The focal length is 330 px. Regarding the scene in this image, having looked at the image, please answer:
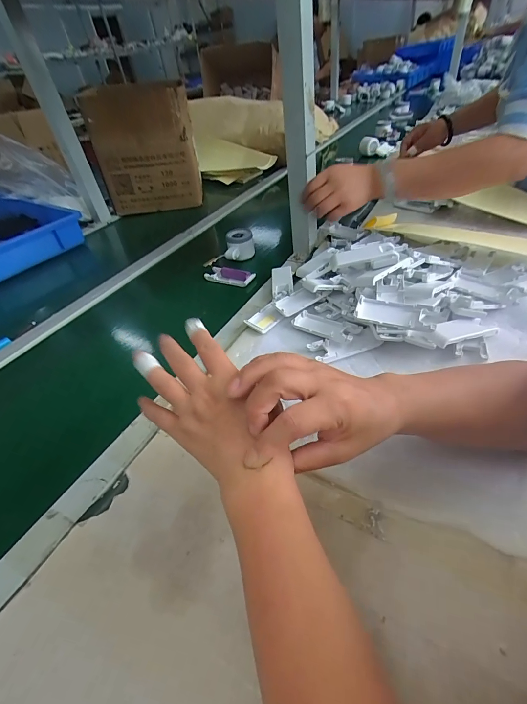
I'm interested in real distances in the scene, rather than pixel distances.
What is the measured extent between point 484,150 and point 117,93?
828 mm

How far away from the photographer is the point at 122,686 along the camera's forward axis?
25.4 cm

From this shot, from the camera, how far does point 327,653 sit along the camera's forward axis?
18.5 centimetres

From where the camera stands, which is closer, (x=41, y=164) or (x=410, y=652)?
(x=410, y=652)

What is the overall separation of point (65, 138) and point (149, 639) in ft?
3.52

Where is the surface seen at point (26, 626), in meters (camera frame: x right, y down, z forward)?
(-0.202, 0.234, 0.285)

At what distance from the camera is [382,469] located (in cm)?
34.8

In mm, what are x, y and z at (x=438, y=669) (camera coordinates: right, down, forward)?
(126, 228, 240)

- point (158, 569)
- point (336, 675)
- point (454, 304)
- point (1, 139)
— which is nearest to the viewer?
point (336, 675)

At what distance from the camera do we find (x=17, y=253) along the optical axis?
79.0 cm

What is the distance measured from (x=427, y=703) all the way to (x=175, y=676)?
0.18m

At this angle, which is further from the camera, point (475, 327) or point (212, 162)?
point (212, 162)

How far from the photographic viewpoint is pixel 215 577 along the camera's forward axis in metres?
0.29

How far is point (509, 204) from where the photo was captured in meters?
0.69

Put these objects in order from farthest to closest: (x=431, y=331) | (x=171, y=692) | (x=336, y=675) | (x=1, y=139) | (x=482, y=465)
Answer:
(x=1, y=139) → (x=431, y=331) → (x=482, y=465) → (x=171, y=692) → (x=336, y=675)

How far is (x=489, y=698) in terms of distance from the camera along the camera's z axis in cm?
22.8

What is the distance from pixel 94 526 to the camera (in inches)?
13.32

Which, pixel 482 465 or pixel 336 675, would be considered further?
pixel 482 465

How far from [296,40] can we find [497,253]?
470 mm

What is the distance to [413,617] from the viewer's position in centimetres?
26.4

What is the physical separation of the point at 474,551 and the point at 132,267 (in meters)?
0.77

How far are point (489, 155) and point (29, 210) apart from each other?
1181mm

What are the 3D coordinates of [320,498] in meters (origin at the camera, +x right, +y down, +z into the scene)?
(0.057, 0.146, 0.333)
